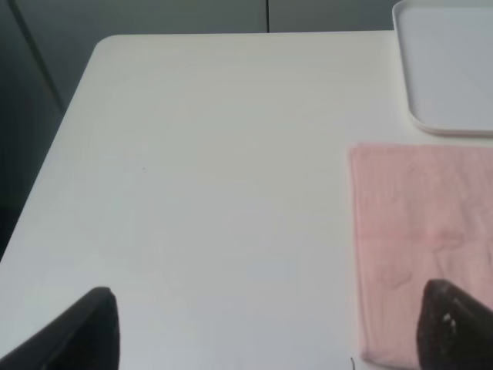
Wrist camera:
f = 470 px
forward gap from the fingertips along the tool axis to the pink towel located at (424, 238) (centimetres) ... 28.8
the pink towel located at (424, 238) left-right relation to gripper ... right
